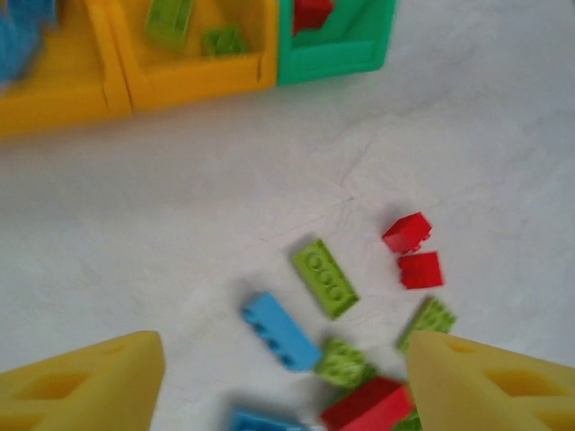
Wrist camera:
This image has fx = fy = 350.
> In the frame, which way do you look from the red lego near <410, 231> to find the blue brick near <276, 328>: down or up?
Down.
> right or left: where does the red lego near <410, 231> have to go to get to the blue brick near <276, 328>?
Left.
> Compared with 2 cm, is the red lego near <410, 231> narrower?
No.
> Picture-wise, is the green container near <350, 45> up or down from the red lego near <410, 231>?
Up.
